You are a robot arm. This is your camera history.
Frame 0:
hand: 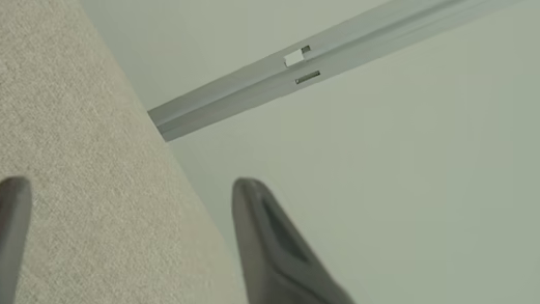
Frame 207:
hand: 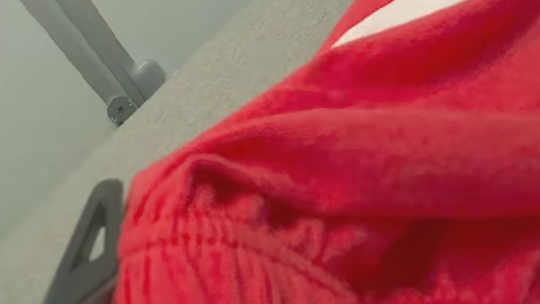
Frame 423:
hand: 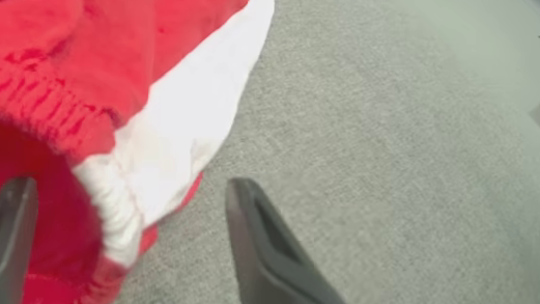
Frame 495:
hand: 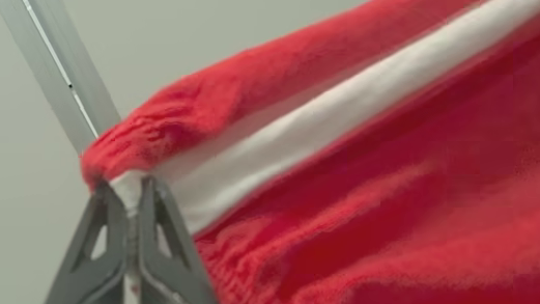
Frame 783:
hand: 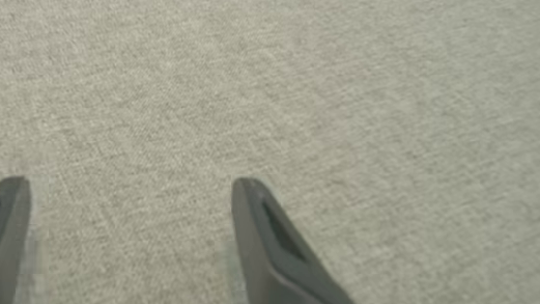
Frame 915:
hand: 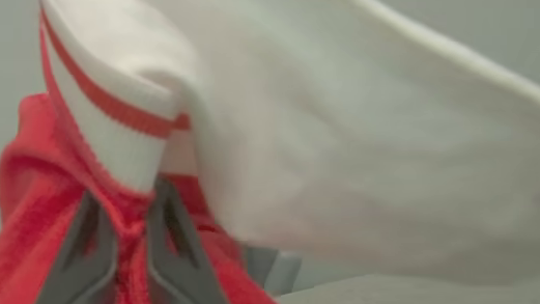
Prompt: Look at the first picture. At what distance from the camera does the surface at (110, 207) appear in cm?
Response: Roughly 29.2 centimeters

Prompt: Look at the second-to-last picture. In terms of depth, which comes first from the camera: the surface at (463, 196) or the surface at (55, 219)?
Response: The surface at (55, 219)

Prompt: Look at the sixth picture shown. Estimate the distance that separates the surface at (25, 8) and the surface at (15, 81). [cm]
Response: Roughly 7.5 centimeters

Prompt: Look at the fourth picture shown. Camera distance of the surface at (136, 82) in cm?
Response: Roughly 66.2 centimeters

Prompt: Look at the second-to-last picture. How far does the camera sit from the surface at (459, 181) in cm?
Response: Roughly 14.8 centimeters

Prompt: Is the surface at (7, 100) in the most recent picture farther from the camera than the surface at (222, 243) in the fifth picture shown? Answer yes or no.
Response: Yes

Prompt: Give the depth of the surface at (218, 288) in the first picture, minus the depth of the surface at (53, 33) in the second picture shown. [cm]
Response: -14.2 centimeters

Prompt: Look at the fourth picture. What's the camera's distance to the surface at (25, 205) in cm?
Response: Roughly 57.0 centimeters

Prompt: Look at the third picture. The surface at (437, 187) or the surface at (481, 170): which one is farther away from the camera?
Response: The surface at (481, 170)

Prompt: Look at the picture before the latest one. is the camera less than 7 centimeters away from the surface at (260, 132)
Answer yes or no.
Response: No

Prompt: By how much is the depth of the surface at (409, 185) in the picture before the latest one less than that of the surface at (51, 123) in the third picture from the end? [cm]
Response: 45.0 centimeters

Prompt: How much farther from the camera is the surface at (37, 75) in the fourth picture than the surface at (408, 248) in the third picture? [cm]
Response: 35.2 centimeters

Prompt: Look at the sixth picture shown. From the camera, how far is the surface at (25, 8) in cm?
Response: Roughly 46.3 centimeters

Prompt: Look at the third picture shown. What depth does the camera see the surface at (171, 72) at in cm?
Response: Roughly 17.1 centimeters

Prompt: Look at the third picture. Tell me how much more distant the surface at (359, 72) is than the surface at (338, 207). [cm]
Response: Roughly 10.0 centimeters

